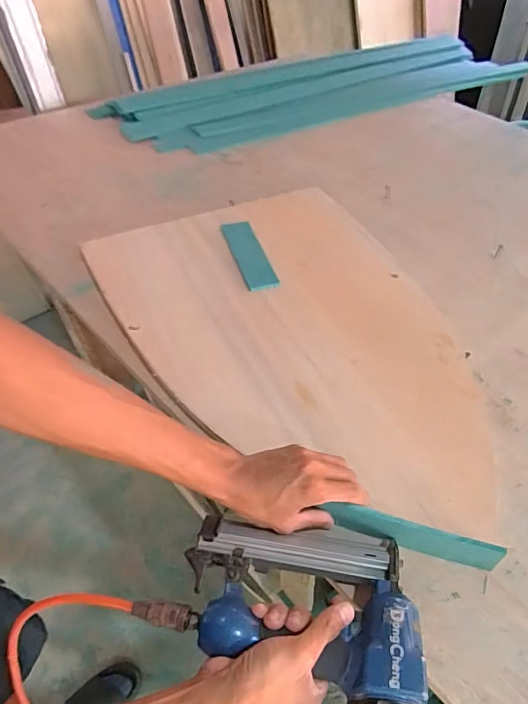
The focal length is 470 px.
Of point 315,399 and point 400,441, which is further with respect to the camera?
point 315,399

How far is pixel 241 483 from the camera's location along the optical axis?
435 millimetres

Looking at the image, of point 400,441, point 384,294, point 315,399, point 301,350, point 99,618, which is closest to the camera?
point 400,441

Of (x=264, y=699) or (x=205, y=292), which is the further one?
(x=205, y=292)

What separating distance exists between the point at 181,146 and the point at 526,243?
0.82m

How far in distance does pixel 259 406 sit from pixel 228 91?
102.8 centimetres

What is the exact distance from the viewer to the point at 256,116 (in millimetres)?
1300

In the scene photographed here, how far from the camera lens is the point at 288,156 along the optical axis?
1.14 metres

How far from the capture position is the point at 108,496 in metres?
1.43

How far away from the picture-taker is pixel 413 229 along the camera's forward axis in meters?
0.90

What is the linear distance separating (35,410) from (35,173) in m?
0.95

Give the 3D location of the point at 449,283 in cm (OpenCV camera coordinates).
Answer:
(32.0, -11.0, 78.3)

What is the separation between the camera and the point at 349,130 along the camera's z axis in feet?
3.99

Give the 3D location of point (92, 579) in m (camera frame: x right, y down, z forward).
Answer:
(-0.462, 0.630, 1.253)

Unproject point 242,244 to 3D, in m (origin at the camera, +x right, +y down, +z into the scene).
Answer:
(-0.029, -0.177, 0.857)

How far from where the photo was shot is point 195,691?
1.059 feet

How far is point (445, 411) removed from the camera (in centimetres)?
57.9

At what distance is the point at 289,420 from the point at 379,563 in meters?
0.21

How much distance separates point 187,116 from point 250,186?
323mm

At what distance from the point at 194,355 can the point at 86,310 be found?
0.21m

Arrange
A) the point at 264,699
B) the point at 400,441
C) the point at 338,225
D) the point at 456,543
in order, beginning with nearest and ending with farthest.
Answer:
the point at 264,699, the point at 456,543, the point at 400,441, the point at 338,225

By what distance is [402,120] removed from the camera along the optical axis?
1282mm

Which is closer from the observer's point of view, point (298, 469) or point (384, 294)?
point (298, 469)
